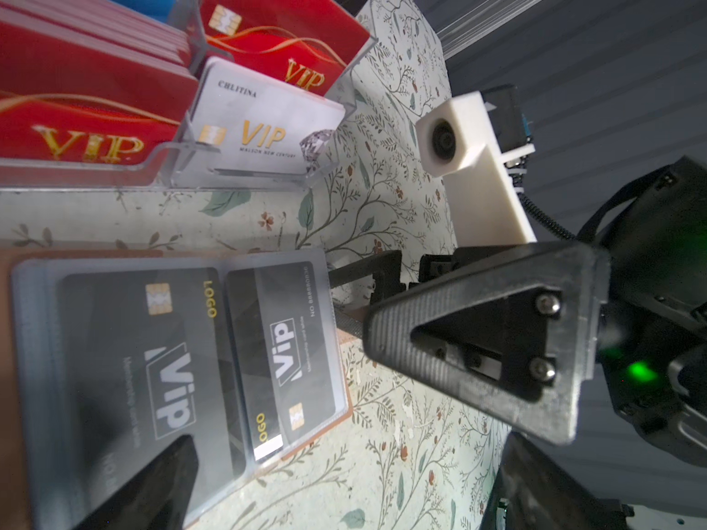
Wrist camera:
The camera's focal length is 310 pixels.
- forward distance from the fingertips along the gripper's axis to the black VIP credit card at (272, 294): 3.2 inches.
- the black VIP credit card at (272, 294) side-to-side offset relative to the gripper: Left by 1.5 inches.
